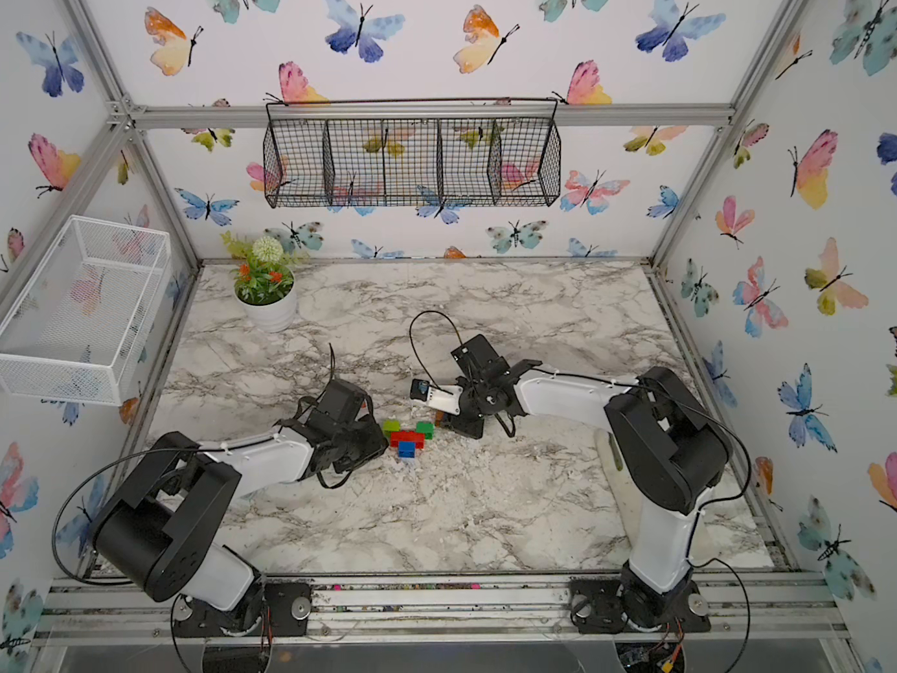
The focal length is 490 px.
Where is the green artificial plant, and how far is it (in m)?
(263, 274), 0.988 m
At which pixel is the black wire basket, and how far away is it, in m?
(419, 151), 0.990 m
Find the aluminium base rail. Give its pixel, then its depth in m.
(754, 606), 0.770 m
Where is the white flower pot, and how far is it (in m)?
(271, 316), 1.046 m
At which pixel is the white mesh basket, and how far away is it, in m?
(87, 312), 0.884 m
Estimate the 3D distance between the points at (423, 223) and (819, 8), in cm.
79.1
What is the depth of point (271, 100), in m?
0.953
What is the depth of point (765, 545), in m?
0.821
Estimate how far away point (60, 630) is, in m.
0.741
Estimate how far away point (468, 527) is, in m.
0.838
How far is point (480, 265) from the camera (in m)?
1.238
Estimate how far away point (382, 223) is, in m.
1.199
